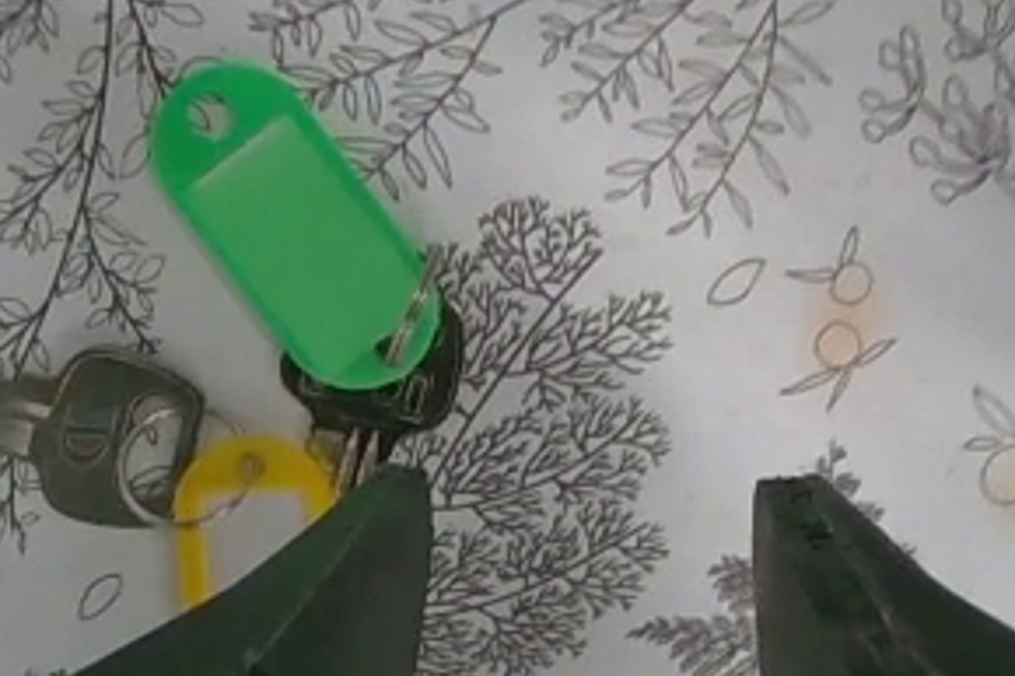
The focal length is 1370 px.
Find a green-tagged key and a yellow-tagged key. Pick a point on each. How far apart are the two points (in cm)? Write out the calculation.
Green-tagged key: pixel (246, 162), depth ~ 18.1 cm
Yellow-tagged key: pixel (253, 467), depth ~ 18.5 cm
Gap across the image ~ 4.1 cm
Depth gap = 18.5 - 18.1 = 0.4 cm
Distance = sqrt(gap across the image**2 + depth gap**2) = sqrt(4.1**2 + 0.4**2) = 4.1 cm
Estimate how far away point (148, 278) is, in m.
0.18
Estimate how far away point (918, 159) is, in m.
0.19
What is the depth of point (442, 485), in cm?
19.3
